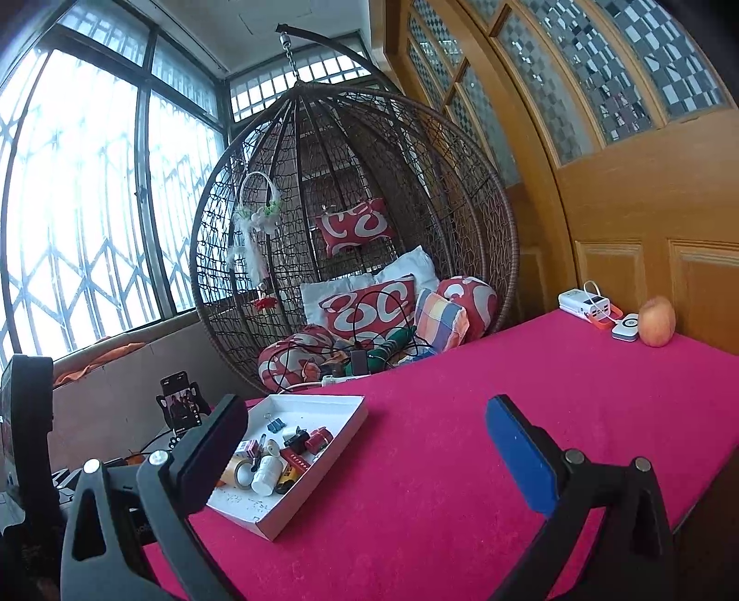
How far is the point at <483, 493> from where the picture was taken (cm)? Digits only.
24.6
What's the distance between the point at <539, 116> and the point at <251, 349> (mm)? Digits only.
1111
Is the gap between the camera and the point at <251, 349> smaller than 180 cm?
Yep
